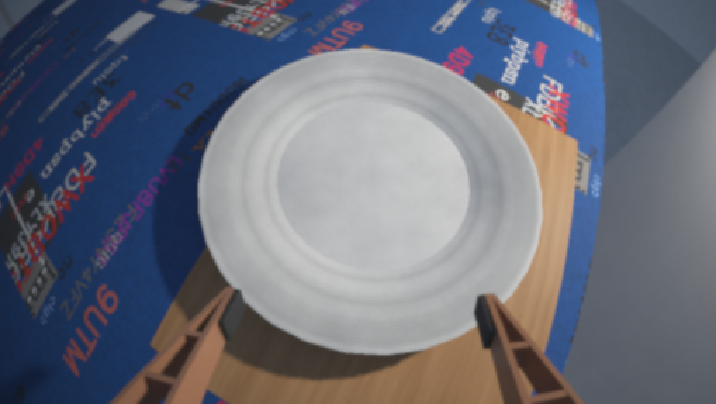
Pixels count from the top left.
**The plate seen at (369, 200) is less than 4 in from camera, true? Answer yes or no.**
No

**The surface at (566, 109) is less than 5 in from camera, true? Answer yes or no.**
No

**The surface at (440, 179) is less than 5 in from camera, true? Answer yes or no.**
No

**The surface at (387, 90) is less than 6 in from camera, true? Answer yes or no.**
No

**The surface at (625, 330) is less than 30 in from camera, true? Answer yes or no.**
Yes

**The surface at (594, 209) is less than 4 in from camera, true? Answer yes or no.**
No

